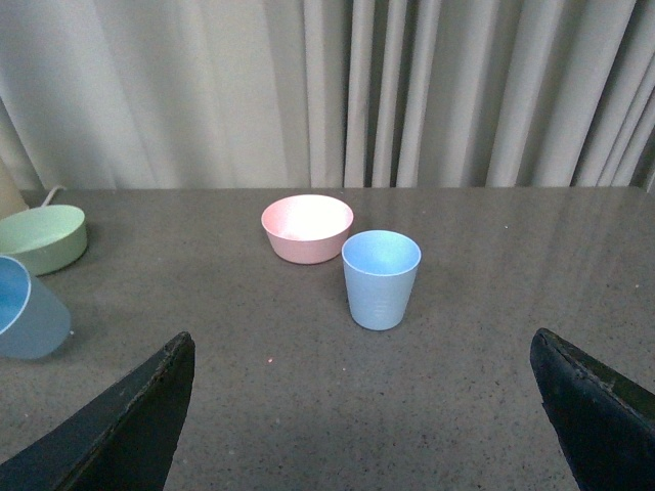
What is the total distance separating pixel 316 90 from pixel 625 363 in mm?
509

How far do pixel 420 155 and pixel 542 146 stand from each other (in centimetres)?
20.6

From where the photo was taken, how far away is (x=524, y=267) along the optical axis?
0.513 m

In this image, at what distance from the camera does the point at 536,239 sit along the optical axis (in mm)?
566

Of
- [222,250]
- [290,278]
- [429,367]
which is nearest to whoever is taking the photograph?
[429,367]

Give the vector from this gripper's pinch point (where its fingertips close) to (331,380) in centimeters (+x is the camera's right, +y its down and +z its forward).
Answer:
(-0.5, 9.6, 27.1)

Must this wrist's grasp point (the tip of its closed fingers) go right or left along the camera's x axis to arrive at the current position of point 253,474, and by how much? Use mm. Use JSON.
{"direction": "left", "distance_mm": 63}

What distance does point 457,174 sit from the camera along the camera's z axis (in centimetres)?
70.0

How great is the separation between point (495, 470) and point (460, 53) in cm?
54.0

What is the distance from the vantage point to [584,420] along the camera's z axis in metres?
0.081

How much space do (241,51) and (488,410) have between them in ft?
1.820

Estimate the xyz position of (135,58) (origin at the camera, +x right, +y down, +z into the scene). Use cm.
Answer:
(-28.7, -28.6, 60.3)

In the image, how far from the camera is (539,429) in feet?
1.072

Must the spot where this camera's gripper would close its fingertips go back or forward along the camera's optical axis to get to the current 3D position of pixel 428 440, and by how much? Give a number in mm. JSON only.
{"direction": "forward", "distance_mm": 219}

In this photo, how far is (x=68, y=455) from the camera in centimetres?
6.1

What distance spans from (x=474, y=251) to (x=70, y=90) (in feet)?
2.167

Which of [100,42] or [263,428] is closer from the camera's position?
[263,428]

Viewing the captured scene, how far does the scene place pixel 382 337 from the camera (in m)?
0.414

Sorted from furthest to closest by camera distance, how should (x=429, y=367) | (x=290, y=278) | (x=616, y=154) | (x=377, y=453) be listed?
1. (x=616, y=154)
2. (x=290, y=278)
3. (x=429, y=367)
4. (x=377, y=453)

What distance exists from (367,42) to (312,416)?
487 mm

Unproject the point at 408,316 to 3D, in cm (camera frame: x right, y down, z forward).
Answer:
(8.7, 7.1, 43.8)

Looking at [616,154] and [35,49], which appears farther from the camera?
[616,154]

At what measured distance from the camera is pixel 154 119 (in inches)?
25.98

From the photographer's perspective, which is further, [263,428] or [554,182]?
[554,182]

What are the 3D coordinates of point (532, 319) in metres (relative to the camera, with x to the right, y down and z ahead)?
(0.219, 0.074, 0.432)

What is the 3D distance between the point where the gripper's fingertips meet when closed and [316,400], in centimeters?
27.5

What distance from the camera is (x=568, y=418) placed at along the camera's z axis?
8.6 cm
